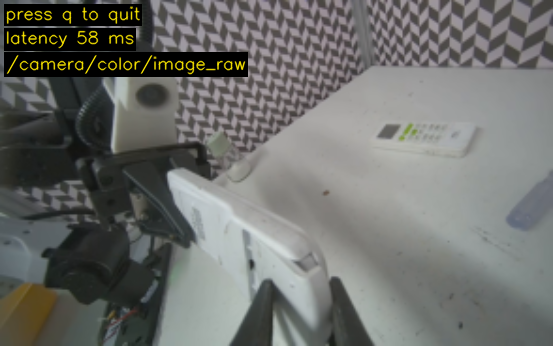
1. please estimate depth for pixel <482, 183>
0.223 metres
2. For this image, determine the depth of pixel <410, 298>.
0.182 metres
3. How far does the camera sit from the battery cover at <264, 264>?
0.086 metres
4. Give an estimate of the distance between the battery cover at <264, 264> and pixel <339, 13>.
0.733 metres
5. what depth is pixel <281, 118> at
0.647 metres
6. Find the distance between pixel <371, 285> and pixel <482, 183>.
0.171 metres
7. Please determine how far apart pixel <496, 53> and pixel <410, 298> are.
0.441 metres
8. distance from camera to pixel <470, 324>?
0.153 metres
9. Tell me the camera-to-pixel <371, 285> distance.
0.204 metres
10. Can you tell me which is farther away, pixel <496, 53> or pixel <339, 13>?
Pixel <339, 13>
